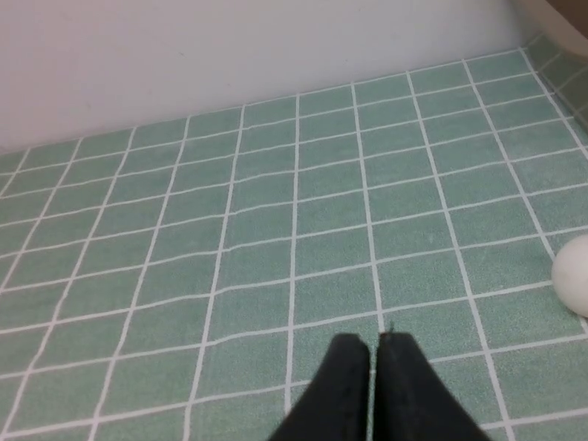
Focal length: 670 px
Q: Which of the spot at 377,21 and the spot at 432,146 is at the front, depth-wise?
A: spot at 432,146
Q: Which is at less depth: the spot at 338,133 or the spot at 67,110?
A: spot at 338,133
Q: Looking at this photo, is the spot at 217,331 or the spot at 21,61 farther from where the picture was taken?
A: spot at 21,61
